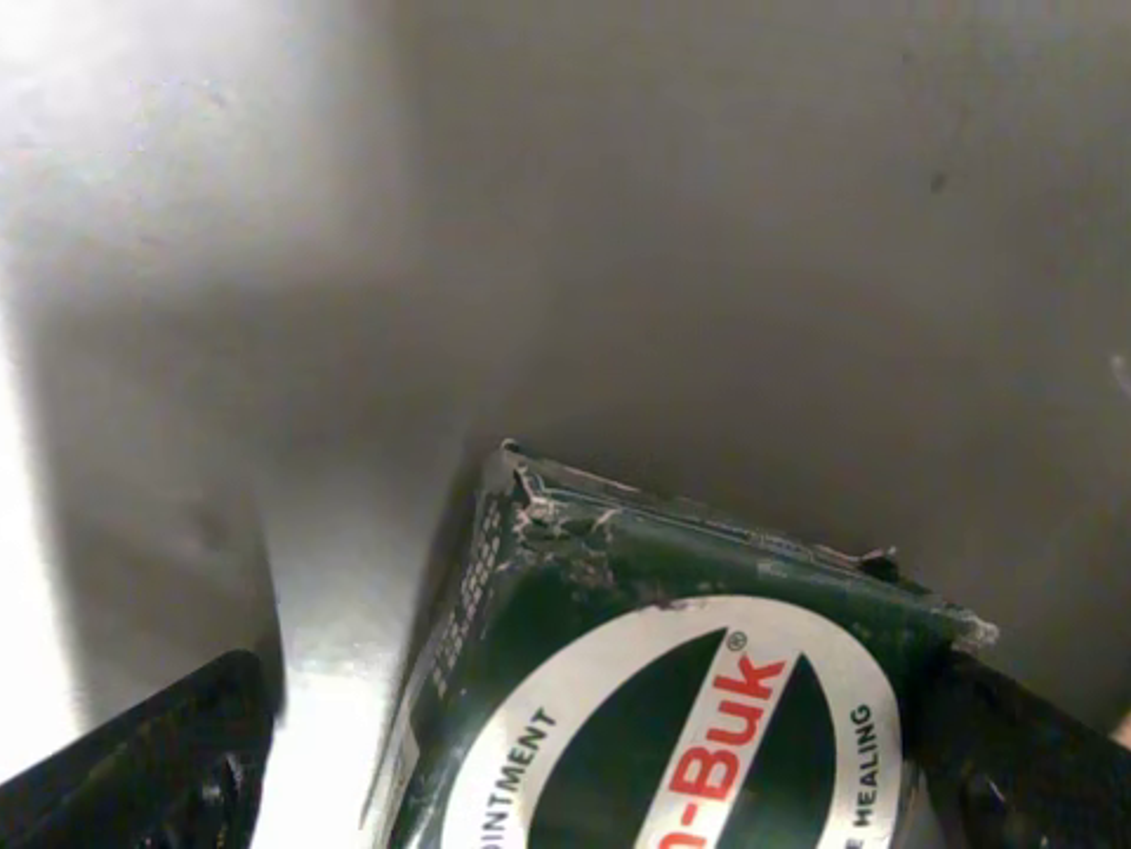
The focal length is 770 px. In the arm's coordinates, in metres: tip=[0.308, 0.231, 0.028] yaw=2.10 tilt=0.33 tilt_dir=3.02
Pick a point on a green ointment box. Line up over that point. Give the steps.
Green ointment box: pixel (670, 663)
Spot straight below the gripper: (578, 697)
Error right in the image ≈ 0.007 m
Error up in the image ≈ 0.012 m
Image right, in the arm's axes = (cos(yaw), sin(yaw)) = (cos(2.10), sin(2.10)) = (-0.505, 0.863)
Image up, in the arm's axes = (-sin(yaw), cos(yaw)) = (-0.863, -0.505)
Move = error right × image right + error up × image up = 0.007 × (-0.505, 0.863) + 0.012 × (-0.863, -0.505) = (-0.014, 0.000) m
Target = tip + move = (0.308, 0.231) + (-0.014, 0.000) = (0.294, 0.231) m
Length of the move = √((-0.014)² + 0.000²) = 0.014 m
Already lined up (within 0.02 m)? 0.014 < 0.02, so yes
